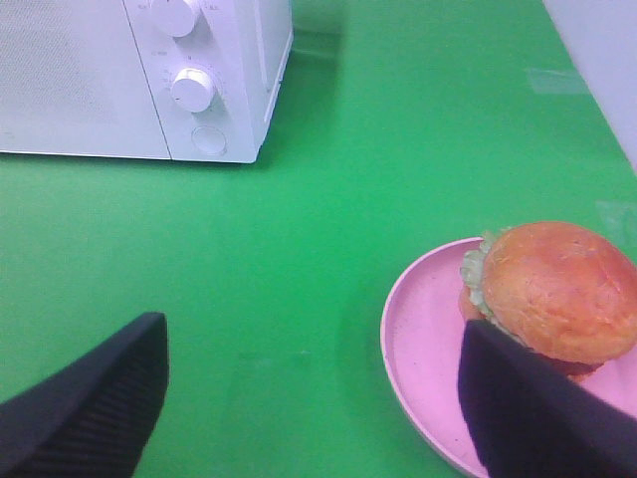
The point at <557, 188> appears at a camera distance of 506 mm.
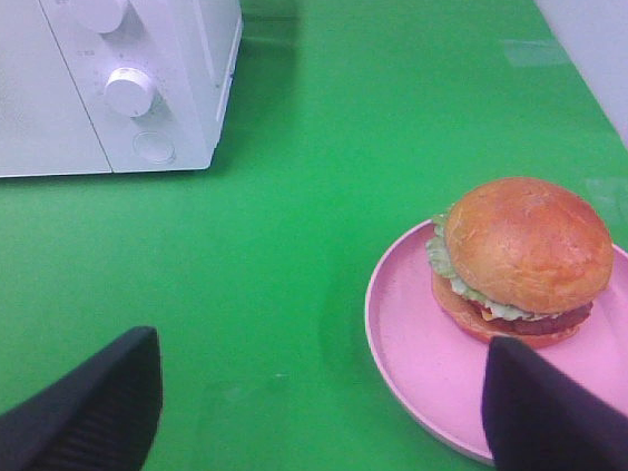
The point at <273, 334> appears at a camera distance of 408 mm.
